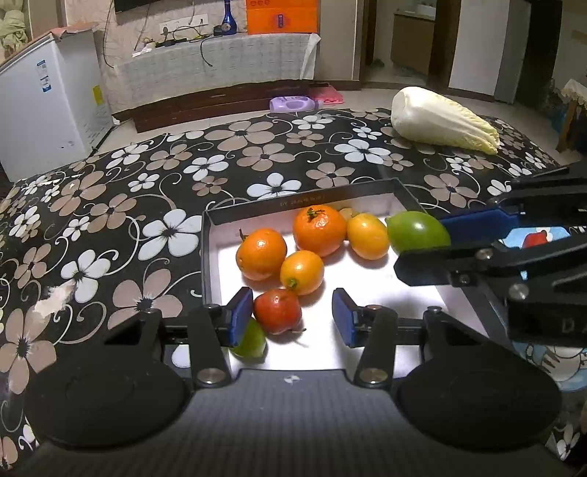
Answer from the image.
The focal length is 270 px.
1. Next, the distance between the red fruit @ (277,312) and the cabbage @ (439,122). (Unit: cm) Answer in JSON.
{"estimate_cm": 35.0}
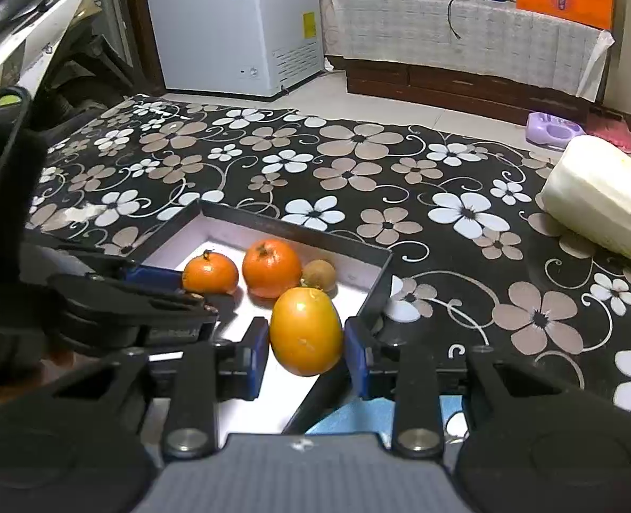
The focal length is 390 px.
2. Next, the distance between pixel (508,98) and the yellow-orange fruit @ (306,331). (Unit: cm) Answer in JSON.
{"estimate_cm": 168.2}
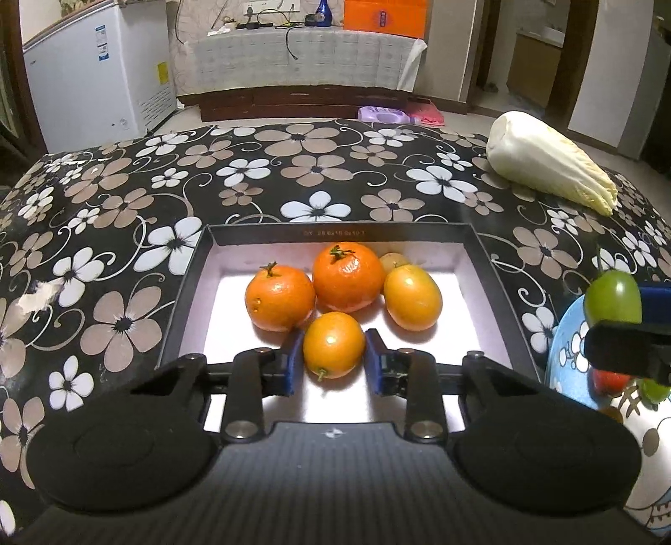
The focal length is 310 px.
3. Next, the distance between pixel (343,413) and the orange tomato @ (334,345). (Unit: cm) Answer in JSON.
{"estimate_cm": 4.2}
